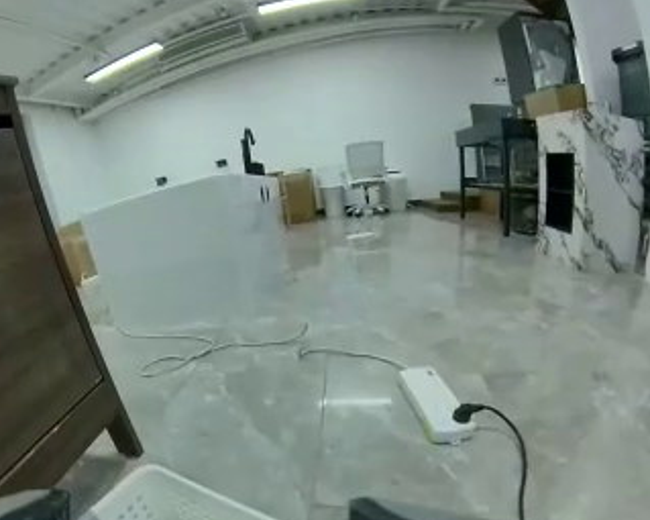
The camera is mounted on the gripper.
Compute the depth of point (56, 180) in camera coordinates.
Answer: 3.574 meters, roughly.
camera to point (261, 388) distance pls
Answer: 0.724 meters.
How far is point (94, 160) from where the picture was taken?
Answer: It's 4.487 meters away.
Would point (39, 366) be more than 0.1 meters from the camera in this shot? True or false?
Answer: True
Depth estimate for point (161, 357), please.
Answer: Approximately 0.904 meters.
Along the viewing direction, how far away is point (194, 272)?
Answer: Depth: 1.151 meters.
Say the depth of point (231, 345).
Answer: Maybe 0.968 meters.
